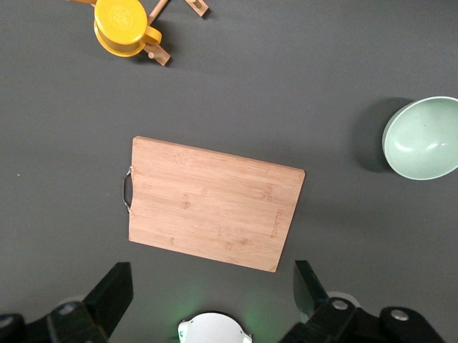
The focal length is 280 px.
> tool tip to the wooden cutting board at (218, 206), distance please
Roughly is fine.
395 mm
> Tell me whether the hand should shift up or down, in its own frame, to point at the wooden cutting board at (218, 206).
down
